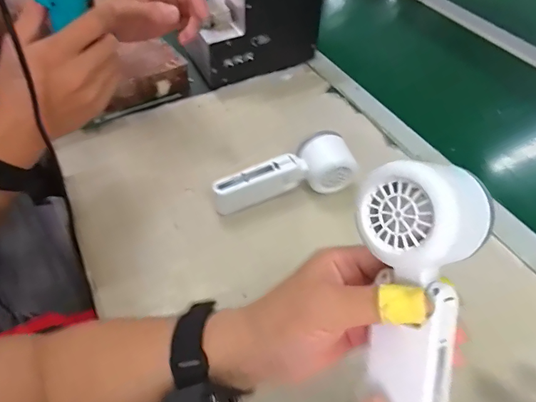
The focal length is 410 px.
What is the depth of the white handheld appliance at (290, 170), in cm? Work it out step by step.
Edges: (218, 213), (350, 150)
Real span ≈ 17.0 cm
Span in the image = √((350 − 218)² + (213 − 150)²) = 146 px
Distance = focal length × real span / span in the image = 410 × 17.0 / 146 = 47.7 cm
